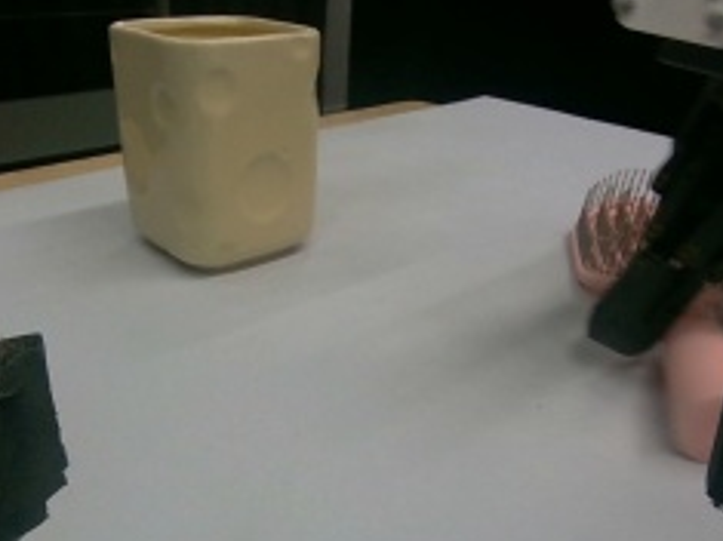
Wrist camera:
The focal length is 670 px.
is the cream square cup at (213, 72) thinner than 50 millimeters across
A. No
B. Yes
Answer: A
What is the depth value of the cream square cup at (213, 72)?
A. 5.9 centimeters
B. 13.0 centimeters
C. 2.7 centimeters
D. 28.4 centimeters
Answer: D
